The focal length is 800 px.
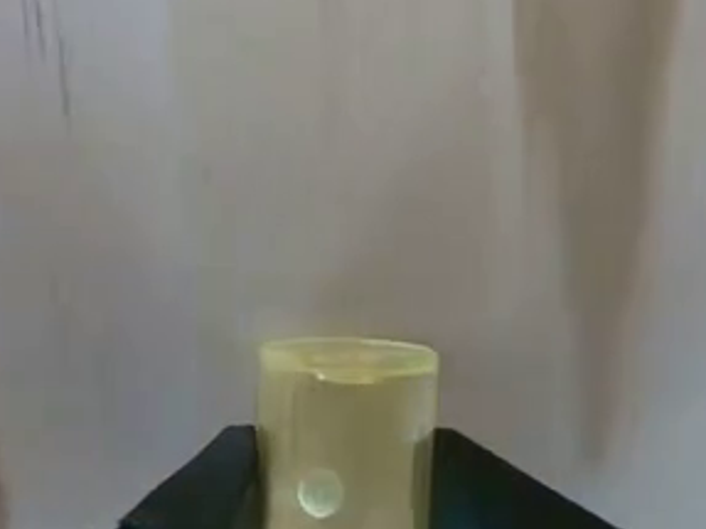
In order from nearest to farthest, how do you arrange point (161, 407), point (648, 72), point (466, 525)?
point (466, 525) < point (161, 407) < point (648, 72)

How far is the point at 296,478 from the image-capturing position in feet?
0.340

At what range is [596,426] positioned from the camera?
0.426ft

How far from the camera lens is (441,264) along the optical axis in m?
0.118

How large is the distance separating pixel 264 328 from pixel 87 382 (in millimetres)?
25

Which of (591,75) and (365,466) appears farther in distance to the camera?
(591,75)

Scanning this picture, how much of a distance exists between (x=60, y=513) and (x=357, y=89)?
70 mm

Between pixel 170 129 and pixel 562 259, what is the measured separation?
6.2 centimetres

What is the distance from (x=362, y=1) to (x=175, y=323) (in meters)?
0.050

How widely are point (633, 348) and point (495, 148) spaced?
0.040m

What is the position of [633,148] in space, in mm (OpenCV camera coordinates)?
(42, -17, 128)

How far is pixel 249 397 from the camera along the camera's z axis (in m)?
0.110

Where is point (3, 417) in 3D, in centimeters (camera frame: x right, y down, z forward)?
(-4.6, 2.0, 9.9)

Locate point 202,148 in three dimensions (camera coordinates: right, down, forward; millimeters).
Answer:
(-20, -15, 105)

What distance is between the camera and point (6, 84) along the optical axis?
0.096 metres

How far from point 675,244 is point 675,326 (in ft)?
0.043

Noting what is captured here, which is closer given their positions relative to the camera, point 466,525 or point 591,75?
point 466,525

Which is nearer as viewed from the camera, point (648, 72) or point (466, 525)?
point (466, 525)

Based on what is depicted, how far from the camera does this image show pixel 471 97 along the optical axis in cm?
11.8

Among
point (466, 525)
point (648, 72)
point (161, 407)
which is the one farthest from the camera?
point (648, 72)

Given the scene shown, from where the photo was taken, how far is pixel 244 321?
0.358ft

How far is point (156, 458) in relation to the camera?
106 mm

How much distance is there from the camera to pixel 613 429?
131 mm
